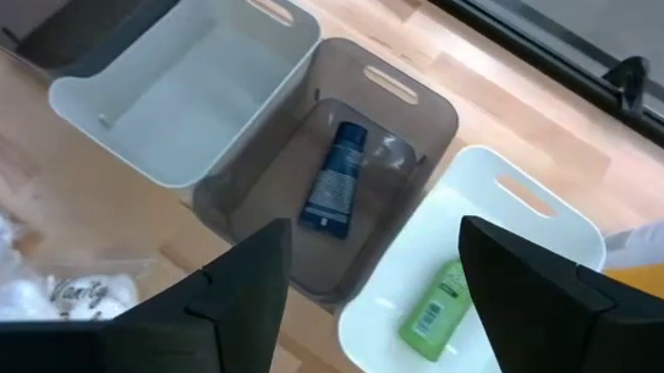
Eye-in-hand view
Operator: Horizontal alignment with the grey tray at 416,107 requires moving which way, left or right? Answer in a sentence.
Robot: That's right.
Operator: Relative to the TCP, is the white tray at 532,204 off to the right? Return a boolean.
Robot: True
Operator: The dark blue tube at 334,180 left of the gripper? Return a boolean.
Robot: True
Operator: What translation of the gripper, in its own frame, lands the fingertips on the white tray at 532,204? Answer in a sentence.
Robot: It's 148 mm right, 90 mm down and 214 mm forward in the gripper's frame.
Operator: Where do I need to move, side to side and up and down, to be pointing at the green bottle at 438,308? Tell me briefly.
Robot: 64 mm right and 162 mm down, roughly.
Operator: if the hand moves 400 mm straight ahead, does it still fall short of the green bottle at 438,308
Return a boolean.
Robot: False
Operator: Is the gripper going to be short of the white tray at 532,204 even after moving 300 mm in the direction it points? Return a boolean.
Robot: False
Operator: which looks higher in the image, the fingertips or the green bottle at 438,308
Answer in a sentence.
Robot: In the image, the fingertips appear higher than the green bottle at 438,308.
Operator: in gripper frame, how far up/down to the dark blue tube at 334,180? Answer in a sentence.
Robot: Shift 79 mm down.
